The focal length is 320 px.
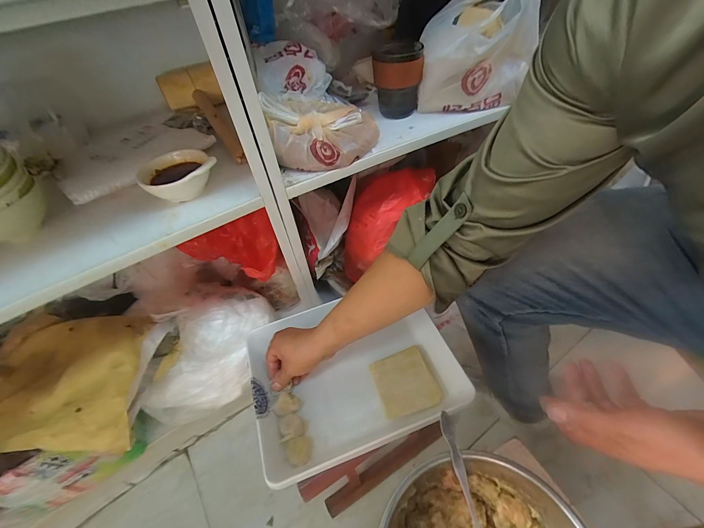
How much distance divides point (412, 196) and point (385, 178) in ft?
0.249

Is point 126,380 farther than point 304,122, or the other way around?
point 126,380

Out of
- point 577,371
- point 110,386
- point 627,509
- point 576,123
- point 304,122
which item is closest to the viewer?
point 576,123

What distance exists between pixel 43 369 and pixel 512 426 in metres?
0.987

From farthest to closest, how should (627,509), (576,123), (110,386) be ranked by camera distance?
(627,509)
(110,386)
(576,123)

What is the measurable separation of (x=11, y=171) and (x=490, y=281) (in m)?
0.639

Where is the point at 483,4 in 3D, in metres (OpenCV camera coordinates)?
(0.216, -0.428, 0.519)

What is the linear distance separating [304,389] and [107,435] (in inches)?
12.11

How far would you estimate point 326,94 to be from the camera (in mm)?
566

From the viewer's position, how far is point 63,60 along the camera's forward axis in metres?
0.571

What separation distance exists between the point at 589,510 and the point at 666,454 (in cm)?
57.0

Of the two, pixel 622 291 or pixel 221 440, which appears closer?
pixel 622 291

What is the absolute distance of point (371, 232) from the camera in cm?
66.8

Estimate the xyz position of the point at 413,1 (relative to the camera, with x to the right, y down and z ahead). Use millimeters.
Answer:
(109, -466, 560)

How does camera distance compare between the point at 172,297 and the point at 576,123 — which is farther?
the point at 172,297

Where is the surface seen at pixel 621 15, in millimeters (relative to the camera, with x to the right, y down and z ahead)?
(142, -131, 166)

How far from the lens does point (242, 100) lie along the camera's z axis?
38.2cm

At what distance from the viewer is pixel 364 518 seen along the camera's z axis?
631 mm

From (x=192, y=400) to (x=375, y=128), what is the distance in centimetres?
62.7

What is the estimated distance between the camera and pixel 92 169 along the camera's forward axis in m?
0.493

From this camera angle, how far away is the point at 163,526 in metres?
0.652

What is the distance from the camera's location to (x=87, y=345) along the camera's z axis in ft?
1.958

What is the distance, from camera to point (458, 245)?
1.145ft
